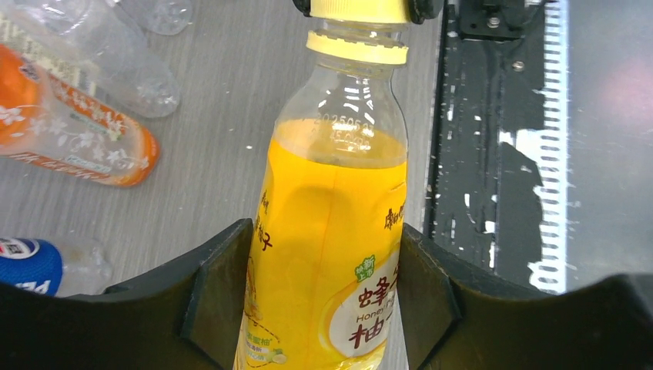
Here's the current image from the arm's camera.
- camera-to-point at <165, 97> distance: 348 mm.
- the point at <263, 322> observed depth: 115 mm.
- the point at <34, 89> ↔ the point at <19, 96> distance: 12 mm.
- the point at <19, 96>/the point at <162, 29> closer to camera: The point at <19, 96>.
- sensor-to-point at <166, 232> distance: 346 mm.
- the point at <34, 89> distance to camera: 212 mm.
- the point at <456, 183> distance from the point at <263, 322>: 276 mm.
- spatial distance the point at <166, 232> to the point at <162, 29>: 237 mm.
